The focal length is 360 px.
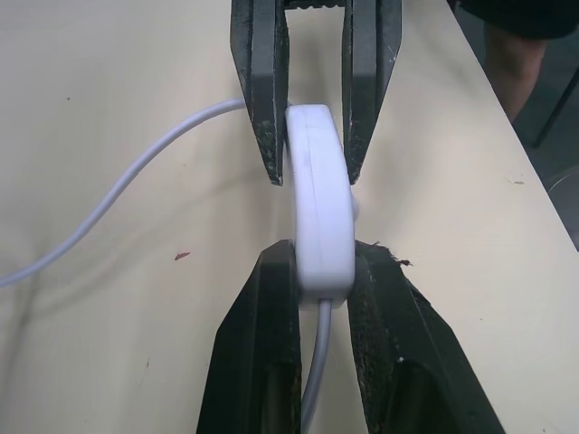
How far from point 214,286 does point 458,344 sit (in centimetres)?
10.3

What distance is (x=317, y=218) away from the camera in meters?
0.08

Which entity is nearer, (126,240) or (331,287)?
(331,287)

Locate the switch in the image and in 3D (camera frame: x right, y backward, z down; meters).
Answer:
(318, 207), at (0.007, -0.080, -0.002)

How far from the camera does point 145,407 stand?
0.12 meters

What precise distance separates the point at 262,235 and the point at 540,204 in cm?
12.3

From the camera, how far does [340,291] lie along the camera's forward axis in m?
0.08

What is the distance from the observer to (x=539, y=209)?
0.15m

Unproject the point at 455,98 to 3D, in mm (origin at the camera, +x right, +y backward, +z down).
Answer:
(93, -199, -68)

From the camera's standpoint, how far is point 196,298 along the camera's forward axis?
144 mm

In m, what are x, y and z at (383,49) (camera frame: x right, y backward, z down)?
(0.028, -0.104, -0.050)

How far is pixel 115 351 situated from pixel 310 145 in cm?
11.0

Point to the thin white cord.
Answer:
(137,171)

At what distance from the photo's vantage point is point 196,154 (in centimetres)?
19.0

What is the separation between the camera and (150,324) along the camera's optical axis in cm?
14.0

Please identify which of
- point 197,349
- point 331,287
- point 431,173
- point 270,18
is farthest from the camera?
point 431,173

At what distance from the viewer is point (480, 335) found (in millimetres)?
125

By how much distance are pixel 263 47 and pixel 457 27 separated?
19.5 cm

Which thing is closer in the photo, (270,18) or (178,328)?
(270,18)
